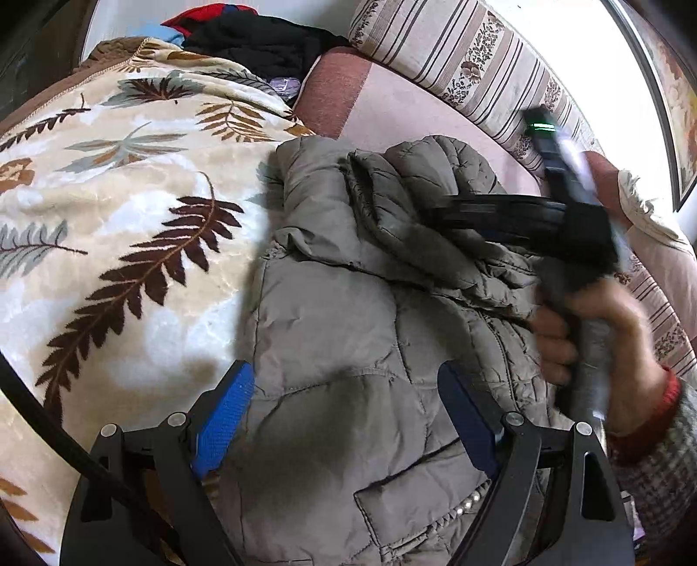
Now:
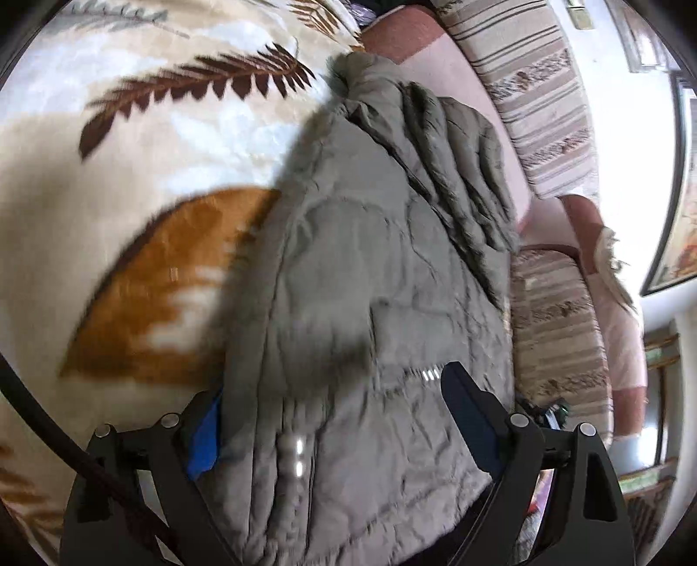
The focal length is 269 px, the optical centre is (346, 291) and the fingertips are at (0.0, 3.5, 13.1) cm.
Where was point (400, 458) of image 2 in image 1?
out of view
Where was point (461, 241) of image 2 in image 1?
[482, 304]
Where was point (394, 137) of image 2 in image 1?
[344, 252]
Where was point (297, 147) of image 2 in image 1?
[241, 324]
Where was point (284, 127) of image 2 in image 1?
[218, 308]
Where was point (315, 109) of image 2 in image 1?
[250, 256]
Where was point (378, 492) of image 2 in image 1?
out of view
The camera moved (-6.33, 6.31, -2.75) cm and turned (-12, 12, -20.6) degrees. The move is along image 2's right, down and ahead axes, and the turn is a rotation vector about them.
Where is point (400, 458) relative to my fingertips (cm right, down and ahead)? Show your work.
Same point in image 1: out of view, so can't triangulate
Depth by eye ≈ 14.0 cm
Right of the camera ≈ 3.3 cm
Down from the camera ≈ 10.3 cm
From the fingertips = (right, down, depth) - fingertips = (3.3, 10.3, 14.0) - (0.0, 3.5, 13.1) = (3.3, 6.8, 0.9) cm
Is that point where the fingertips would close? no
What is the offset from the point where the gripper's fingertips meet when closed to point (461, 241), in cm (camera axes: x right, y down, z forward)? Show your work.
Same point in image 1: (482, 304)
Lens distortion: small
With the camera's turn undone = (482, 304) rotated by (12, -12, 20.6) degrees = (415, 283)
Parallax in x = 415 - 461 = -46 px
Pixels from centre = 415 - 346 = 69 px
Depth = (focal length * move right - pixels from centre * move ahead) / parallax = (269 * (-6.33) - 69 * (-2.75)) / (-46) = (-1702.77 - (-189.75)) / (-46) = -1513.02 / (-46) = 32.9 cm
Right of the camera ≈ 15.2 cm
Down from the camera ≈ -6.6 cm
From the fingertips = (right, down, depth) - fingertips = (15.2, -6.6, 32.9) - (0.0, 3.5, 13.1) = (15.2, -10.1, 19.8) cm
Is that point where the fingertips would close? no
